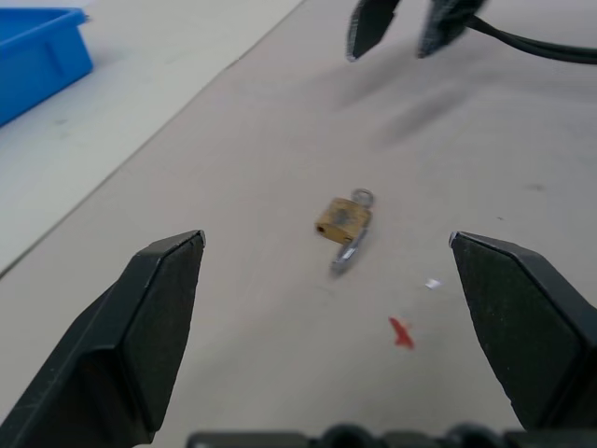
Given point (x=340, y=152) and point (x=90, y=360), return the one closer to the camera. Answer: Point (x=90, y=360), I think.
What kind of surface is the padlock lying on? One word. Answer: Table
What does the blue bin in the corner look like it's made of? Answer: It looks like it's made of plastic.
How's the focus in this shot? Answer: Soft, a bit blurry overall
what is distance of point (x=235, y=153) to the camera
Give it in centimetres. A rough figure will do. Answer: About 27 cm from the camera.
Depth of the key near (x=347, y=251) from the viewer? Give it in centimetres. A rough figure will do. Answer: 19 cm or so.
